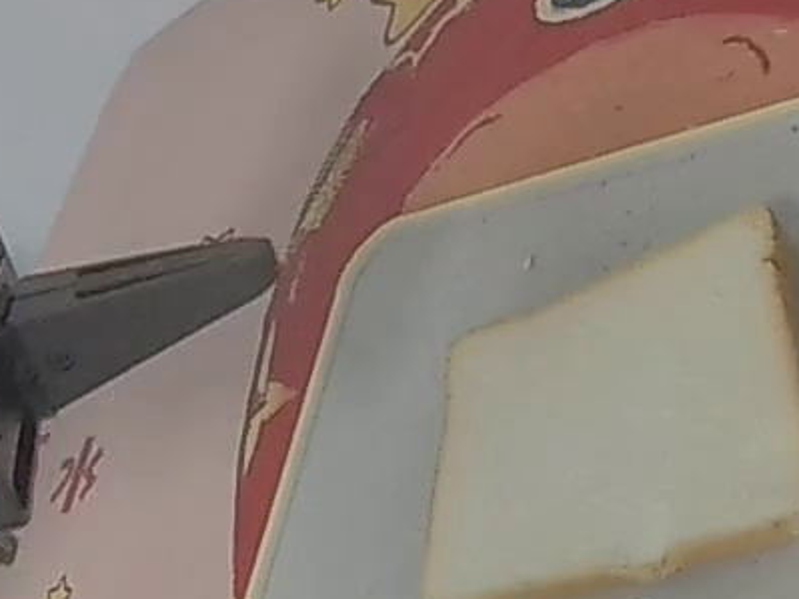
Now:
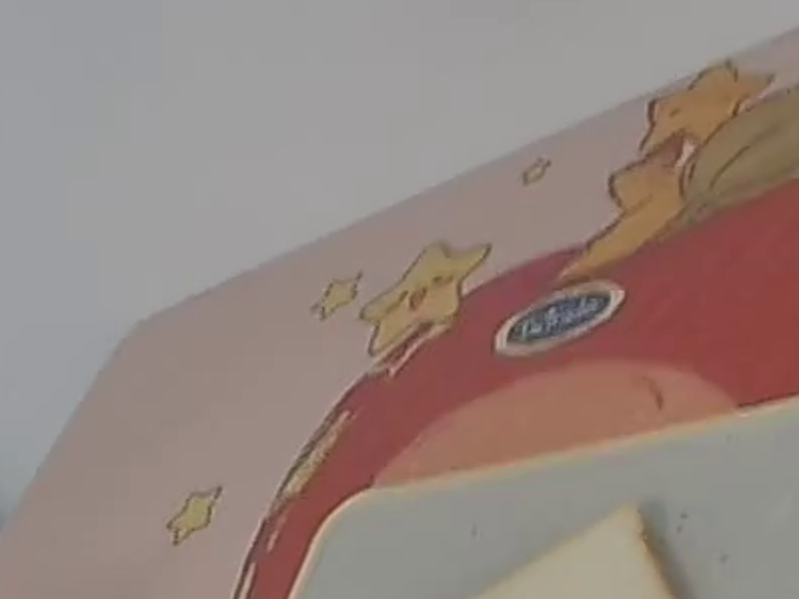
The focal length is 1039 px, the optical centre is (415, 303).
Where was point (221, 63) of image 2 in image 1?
out of view
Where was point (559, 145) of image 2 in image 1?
out of view
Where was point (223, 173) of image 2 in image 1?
out of view
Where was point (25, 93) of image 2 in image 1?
out of view
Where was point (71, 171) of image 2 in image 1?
out of view
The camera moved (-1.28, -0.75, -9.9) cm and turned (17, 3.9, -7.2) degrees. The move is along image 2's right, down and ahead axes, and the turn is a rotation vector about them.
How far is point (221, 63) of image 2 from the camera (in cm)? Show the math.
Same point in image 1: out of view, so can't triangulate
Depth ≈ 63.2 cm
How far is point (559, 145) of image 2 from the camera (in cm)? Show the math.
Same point in image 1: out of view, so can't triangulate
Depth ≈ 58.7 cm
